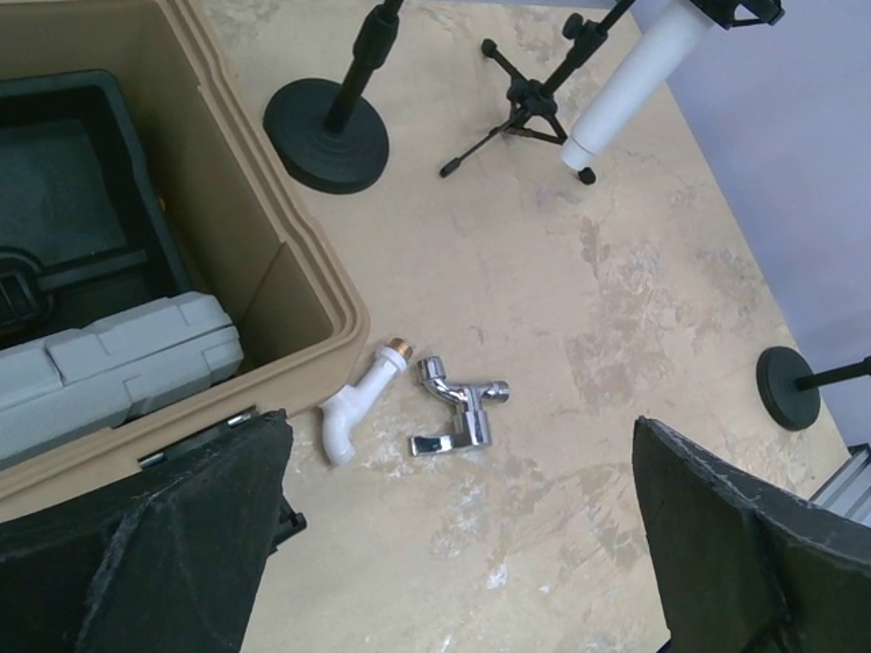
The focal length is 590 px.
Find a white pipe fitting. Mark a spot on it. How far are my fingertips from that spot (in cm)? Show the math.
Where the fingertips would meet: pixel (461, 427), depth ≈ 14.8 cm
White pipe fitting: pixel (346, 408), depth ≈ 43.3 cm
Forward = object depth − fingertip depth = 43.3 − 14.8 = 28.5 cm
Right of the fingertips ≈ -10.1 cm
Down from the fingertips ≈ 3.3 cm
Straight-line distance = √(forward² + right² + down²) = √(28.5² + (-10.1)² + 3.3²) = 30.4 cm
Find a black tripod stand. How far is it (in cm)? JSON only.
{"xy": [530, 91], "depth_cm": 58.2}
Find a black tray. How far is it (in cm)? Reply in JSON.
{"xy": [29, 184], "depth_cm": 33.1}
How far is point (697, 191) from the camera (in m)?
0.79
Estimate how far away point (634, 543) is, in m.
0.56
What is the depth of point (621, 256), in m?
0.67
